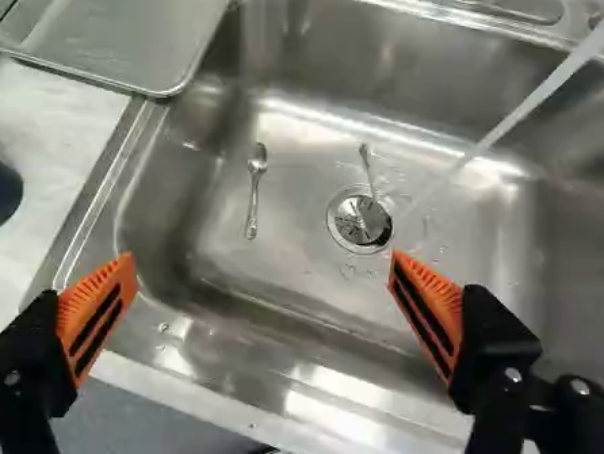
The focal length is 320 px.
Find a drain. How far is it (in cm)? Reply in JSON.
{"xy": [358, 220], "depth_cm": 52.7}
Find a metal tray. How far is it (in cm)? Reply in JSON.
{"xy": [122, 10], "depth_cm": 39.1}
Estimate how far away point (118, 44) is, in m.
0.372
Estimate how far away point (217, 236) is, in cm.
50.8
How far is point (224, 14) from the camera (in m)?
0.361
